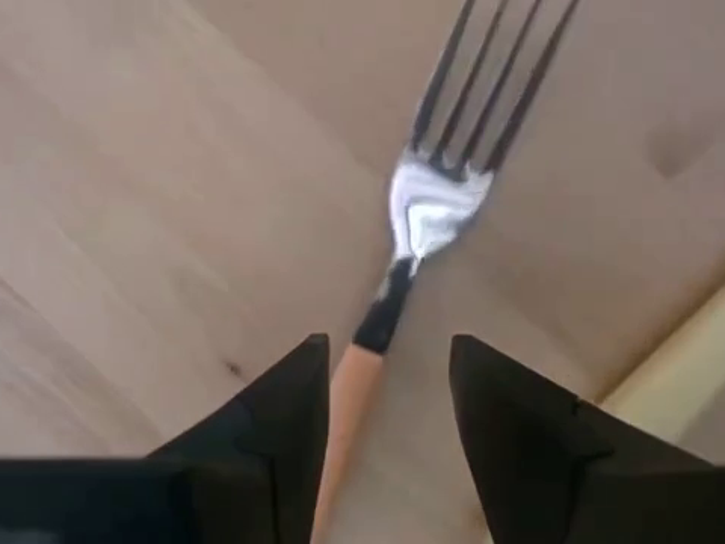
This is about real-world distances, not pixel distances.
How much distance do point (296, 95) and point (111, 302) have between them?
0.242 feet

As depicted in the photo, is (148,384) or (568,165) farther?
(148,384)

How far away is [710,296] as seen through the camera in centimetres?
10.8

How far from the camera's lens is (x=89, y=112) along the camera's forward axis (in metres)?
0.126

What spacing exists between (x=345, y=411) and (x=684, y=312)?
0.262ft

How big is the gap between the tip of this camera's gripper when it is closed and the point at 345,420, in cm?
2.3

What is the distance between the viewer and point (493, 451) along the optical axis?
8.6cm

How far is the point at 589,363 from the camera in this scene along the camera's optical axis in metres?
0.112

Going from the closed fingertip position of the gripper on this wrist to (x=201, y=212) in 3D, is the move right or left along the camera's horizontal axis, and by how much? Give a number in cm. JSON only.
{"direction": "left", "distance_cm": 4.9}

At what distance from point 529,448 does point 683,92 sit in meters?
0.085

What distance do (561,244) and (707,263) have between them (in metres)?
0.031

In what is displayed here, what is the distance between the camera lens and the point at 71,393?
0.134 m

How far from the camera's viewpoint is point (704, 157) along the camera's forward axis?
10.6cm

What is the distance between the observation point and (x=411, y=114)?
11.4 centimetres

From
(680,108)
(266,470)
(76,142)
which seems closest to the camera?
(266,470)

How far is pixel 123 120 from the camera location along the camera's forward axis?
12.5 centimetres

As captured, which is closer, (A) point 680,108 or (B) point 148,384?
(A) point 680,108

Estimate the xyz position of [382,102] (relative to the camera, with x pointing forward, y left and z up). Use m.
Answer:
(0.115, -0.005, 0.040)

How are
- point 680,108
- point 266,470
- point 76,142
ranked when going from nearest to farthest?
point 266,470 → point 680,108 → point 76,142

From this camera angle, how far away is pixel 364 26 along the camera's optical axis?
0.114 meters

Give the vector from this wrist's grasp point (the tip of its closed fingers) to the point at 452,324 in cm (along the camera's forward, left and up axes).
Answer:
(0.7, -1.3, 0.6)

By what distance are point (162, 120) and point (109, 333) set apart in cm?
5.9

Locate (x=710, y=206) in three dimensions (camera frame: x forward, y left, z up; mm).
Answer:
(106, -75, 14)

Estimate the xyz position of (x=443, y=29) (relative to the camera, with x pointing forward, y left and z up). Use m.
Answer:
(0.112, -0.018, 0.055)

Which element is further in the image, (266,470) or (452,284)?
(452,284)

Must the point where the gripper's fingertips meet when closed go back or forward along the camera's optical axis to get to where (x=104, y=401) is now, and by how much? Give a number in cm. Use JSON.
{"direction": "forward", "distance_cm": 2.3}

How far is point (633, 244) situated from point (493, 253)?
0.099 ft
